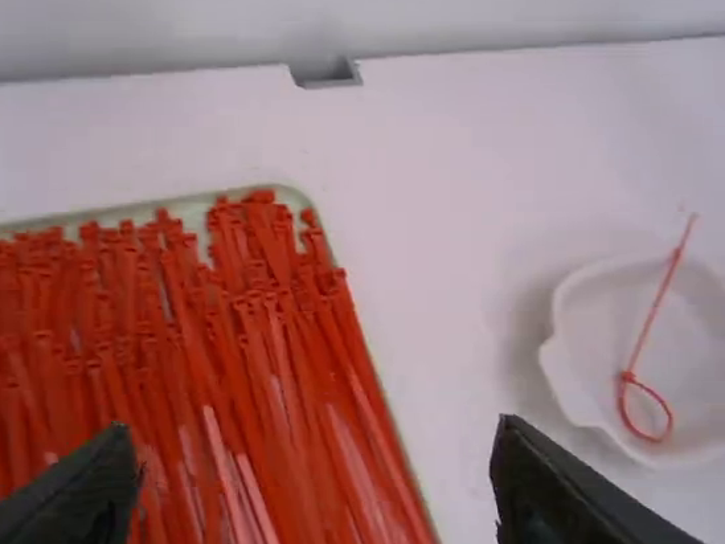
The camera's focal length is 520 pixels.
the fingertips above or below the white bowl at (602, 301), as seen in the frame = below
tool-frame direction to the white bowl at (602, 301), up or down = down
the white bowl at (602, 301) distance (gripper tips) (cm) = 41
